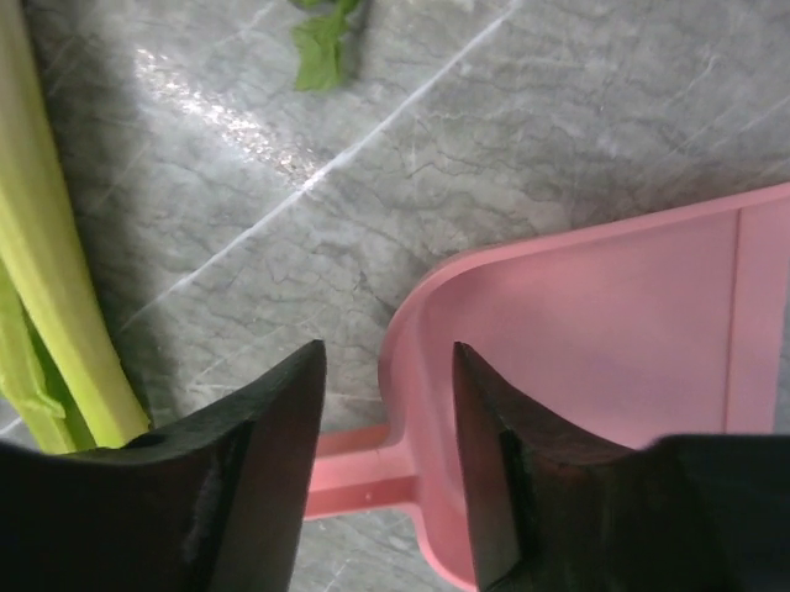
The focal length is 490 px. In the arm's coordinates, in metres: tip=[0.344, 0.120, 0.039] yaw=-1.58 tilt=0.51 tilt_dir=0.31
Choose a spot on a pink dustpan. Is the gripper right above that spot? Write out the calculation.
Pink dustpan: pixel (593, 332)
Spot straight below the gripper: (386, 353)
Offset right in the picture: about 0.065 m
Offset up in the picture: about 0.001 m
Picture right, in the arm's axes = (cos(yaw), sin(yaw)) = (cos(-1.58), sin(-1.58)) = (-0.009, -1.000)
Picture up, in the arm's axes = (-sin(yaw), cos(yaw)) = (1.000, -0.009)
Move = offset right * picture right + offset up * picture up = 0.065 * (-0.009, -1.000) + 0.001 * (1.000, -0.009) = (0.000, -0.065) m
New position = tip + move = (0.344, 0.120) + (0.000, -0.065) = (0.344, 0.055) m
Length of the move = sqrt(0.000^2 + (-0.065)^2) = 0.065 m
Lined up (within 0.02 m)? 0.065 >= 0.02, so no
